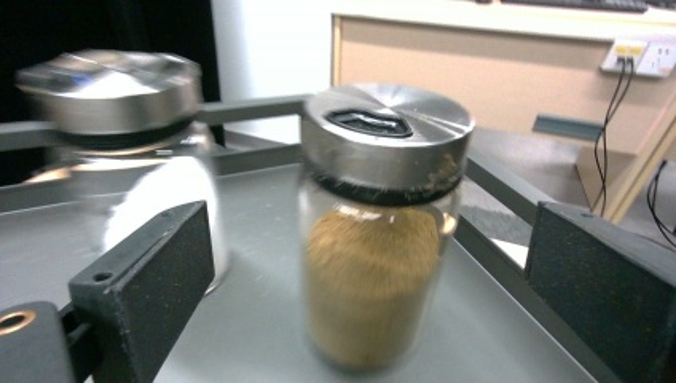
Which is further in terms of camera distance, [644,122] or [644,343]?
[644,122]

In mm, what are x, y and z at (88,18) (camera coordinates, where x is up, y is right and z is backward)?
(599, -849, -1178)

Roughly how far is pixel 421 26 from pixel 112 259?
1.396 meters

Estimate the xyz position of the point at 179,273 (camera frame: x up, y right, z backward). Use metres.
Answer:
(-0.018, -0.036, -0.078)

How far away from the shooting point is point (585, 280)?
0.076 m

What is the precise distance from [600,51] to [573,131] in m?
0.265

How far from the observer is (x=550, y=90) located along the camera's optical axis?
46.66 inches

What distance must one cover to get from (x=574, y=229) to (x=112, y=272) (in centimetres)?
9.7

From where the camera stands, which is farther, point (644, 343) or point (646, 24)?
point (646, 24)

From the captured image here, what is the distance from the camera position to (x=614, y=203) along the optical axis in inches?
50.91

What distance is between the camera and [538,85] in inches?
47.12

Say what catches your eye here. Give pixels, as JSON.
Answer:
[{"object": "metal lid", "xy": [386, 131]}]

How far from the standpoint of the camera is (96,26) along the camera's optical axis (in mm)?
1212

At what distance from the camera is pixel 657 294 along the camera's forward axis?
62mm

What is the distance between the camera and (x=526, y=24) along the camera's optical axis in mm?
1106

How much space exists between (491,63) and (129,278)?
1.386 meters

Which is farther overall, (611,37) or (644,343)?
(611,37)

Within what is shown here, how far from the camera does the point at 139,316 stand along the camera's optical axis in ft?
0.210
